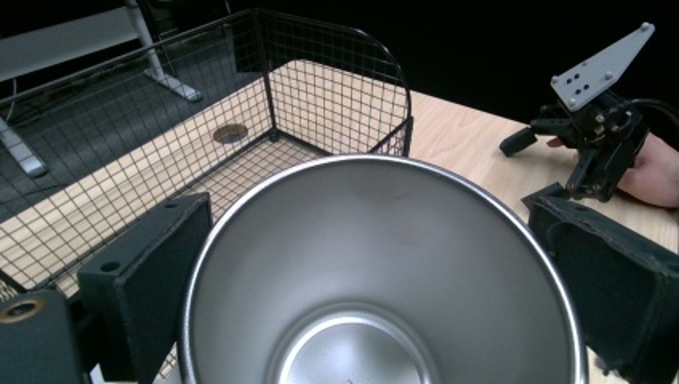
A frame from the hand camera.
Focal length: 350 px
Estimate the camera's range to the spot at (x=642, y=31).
11.7 in.
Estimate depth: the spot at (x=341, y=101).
22.0 in.
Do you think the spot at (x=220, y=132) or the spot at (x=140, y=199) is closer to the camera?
The spot at (x=140, y=199).
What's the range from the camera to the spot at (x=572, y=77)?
13.0 in.
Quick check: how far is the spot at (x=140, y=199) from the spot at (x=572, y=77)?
18.7 in.
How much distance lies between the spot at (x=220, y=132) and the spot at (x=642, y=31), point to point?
18.9 in.
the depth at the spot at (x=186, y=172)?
17.2 in.
